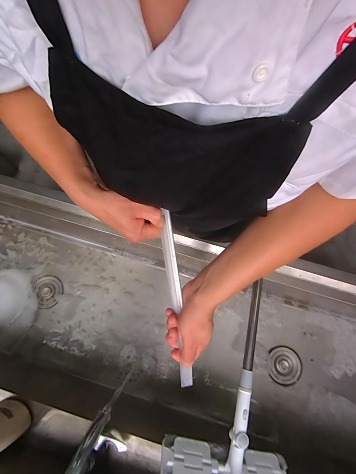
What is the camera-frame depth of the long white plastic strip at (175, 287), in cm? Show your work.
Opposite edges: (163, 209), (187, 387)
Physical size across the view: about 30.2 cm
Size in the image = sqrt((187 - 163)^2 + (387 - 209)^2) = 180 px
Focal length: about 230 px
Distance from the camera = focal length * physical size / size in the image = 230 * 30.2 / 180 = 38.6 cm
